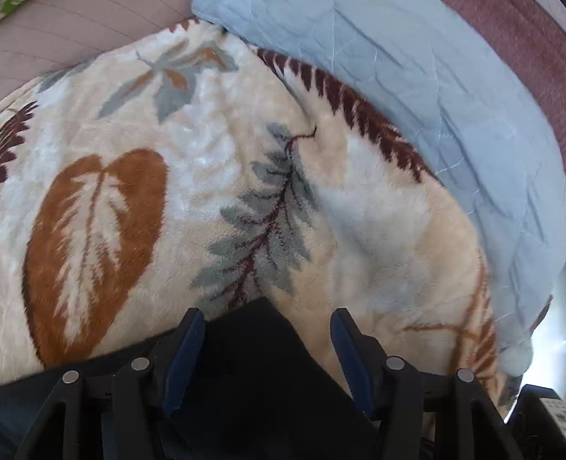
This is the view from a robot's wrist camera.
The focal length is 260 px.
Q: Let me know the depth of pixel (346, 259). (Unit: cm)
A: Close to 17.0cm.
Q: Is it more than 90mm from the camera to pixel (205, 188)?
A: Yes.
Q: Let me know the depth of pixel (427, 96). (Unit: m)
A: About 0.156m.
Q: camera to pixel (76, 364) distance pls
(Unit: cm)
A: Pixel (76, 364) sits about 9.4cm away.
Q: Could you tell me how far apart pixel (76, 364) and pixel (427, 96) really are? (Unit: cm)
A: That's roughly 30.1cm.
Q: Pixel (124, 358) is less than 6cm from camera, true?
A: No.
